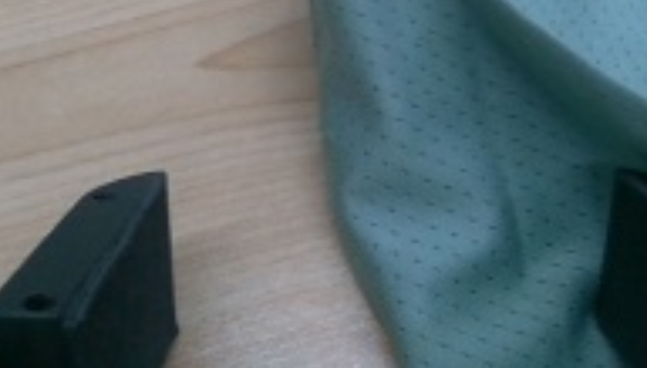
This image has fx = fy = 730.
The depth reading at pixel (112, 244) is eight centimetres.
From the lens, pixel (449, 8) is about eleven centimetres away.
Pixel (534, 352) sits nine centimetres from the camera.
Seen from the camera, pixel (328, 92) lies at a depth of twelve centimetres.
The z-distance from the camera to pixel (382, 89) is eleven centimetres.
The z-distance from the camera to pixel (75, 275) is seven centimetres.
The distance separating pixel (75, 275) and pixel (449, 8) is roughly seven centimetres.
